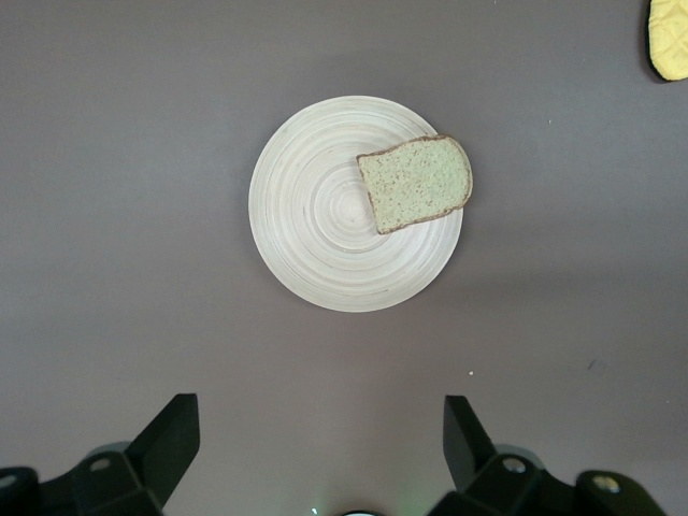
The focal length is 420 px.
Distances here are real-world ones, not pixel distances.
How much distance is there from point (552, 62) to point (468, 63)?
11.6cm

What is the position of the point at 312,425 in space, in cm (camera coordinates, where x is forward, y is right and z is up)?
(68.6, -5.8, -26.8)

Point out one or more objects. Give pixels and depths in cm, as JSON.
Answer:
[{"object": "plate", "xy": [311, 225], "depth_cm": 61.7}]

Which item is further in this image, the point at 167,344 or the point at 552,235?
the point at 167,344

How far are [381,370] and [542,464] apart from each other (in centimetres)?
31.5

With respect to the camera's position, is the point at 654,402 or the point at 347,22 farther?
the point at 654,402

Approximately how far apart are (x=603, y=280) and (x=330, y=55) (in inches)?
20.58

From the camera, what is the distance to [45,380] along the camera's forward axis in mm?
689

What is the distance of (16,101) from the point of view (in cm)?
61.3

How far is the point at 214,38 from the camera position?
588mm

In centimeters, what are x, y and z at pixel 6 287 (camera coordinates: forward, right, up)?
(66.4, -54.7, -4.0)

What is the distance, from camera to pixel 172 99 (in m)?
0.605

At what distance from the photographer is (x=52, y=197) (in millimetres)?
636

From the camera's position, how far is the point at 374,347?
2.169ft

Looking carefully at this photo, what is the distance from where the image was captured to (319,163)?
59.7 cm

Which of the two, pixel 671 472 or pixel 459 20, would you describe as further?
pixel 671 472

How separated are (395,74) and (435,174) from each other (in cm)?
16.2

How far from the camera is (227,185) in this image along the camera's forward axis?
62.6 cm
